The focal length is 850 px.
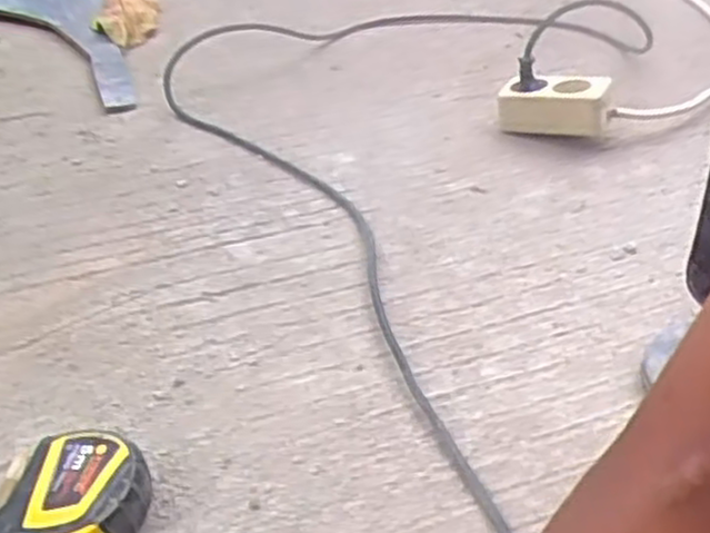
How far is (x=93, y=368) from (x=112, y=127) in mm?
347

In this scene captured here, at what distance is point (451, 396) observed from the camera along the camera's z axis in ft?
1.843

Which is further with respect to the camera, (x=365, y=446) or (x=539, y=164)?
(x=539, y=164)

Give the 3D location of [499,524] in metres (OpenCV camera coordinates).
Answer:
(0.082, 0.147, 0.485)

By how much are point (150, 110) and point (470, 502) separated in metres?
0.555

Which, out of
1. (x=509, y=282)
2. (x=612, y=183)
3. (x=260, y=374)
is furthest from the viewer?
(x=612, y=183)

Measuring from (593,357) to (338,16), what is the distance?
2.045 feet

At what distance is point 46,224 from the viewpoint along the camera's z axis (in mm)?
734

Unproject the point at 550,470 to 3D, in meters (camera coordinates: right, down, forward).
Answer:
(0.118, 0.123, 0.514)

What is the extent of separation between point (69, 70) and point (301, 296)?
1.632 feet

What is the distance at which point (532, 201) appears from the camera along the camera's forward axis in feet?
2.426

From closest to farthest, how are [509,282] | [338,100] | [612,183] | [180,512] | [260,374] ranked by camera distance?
[180,512] < [260,374] < [509,282] < [612,183] < [338,100]

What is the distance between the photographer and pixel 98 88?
0.921m

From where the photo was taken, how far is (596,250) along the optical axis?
675 millimetres

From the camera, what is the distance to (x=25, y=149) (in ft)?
2.751

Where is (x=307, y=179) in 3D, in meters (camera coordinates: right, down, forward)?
(-0.044, -0.079, 0.776)

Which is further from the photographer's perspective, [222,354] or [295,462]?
[222,354]

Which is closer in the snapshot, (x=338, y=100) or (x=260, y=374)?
(x=260, y=374)

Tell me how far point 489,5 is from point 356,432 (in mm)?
741

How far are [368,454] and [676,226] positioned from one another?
345mm

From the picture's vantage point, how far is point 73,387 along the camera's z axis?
0.572 m

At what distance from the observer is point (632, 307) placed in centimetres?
62.8

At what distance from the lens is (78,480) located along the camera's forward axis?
46.4 cm
